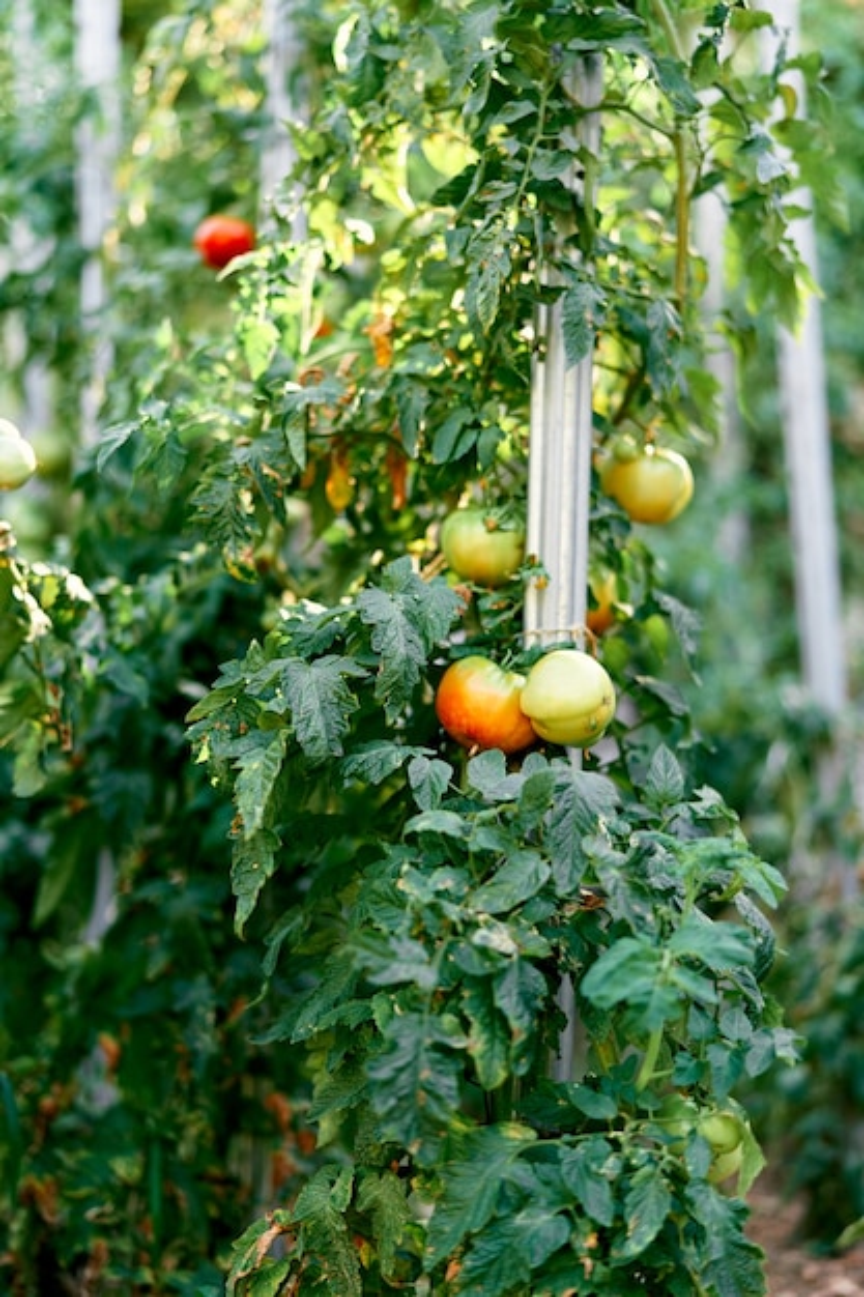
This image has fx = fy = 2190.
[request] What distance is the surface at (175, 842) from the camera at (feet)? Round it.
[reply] 7
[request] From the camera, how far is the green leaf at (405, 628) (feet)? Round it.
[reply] 5
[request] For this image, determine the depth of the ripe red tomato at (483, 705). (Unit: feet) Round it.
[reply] 5
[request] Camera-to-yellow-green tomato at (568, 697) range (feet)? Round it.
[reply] 5
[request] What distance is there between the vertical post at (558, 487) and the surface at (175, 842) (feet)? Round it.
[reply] 2
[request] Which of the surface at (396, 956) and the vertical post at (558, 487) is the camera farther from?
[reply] vertical post at (558, 487)
